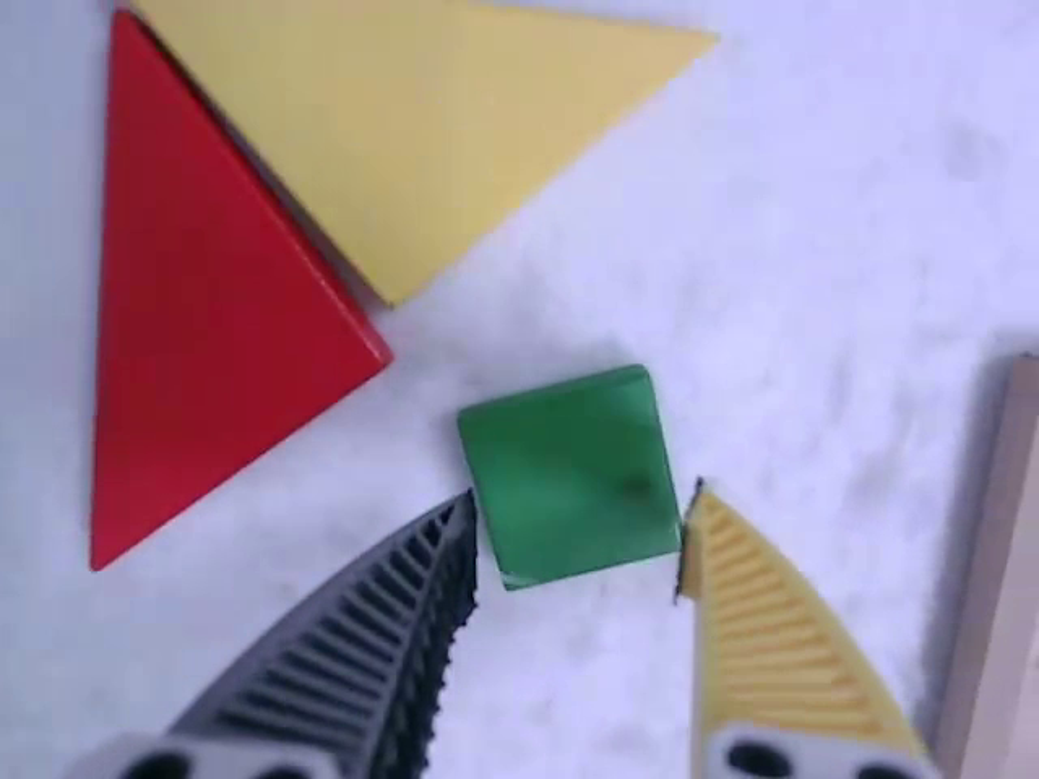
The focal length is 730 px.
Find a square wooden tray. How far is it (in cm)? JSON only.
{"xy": [994, 602], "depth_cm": 14.2}
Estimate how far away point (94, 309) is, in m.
0.133
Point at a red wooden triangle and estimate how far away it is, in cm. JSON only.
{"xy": [213, 310], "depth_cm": 12.5}
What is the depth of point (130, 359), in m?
0.127
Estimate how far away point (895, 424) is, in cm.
14.2
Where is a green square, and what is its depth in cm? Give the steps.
Position in the image: (569, 471)
Endpoints: (550, 384), (593, 569)
Span in the image = sqrt((593 - 550)^2 + (569 - 384)^2) = 190 px
True span ≈ 3.6 cm
Depth = focal length * true span / span in the image = 730 * 3.6 / 190 = 13.8 cm
